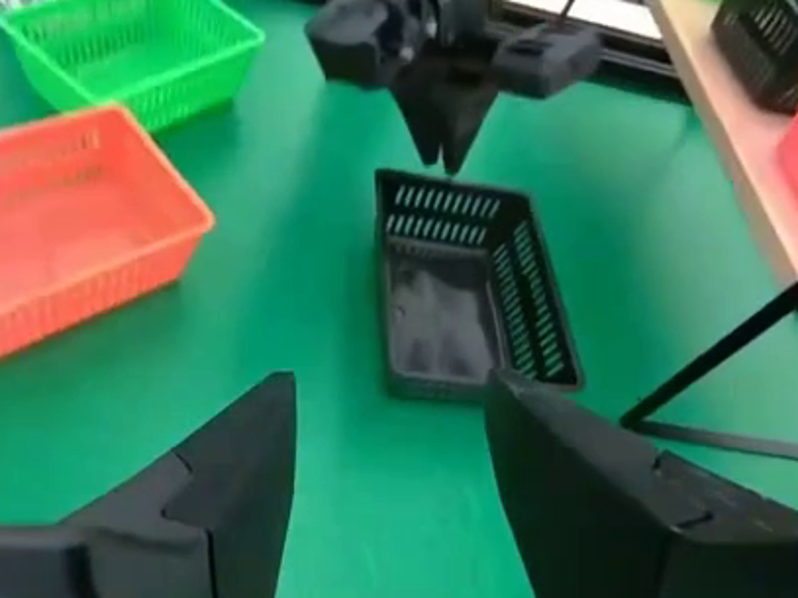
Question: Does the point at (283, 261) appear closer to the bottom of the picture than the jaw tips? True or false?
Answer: False.

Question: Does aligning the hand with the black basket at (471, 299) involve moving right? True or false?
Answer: True.

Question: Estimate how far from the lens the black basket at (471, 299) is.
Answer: 428 mm.

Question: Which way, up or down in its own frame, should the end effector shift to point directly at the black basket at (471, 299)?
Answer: Down.

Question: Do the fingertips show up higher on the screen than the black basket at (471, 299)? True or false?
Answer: False.

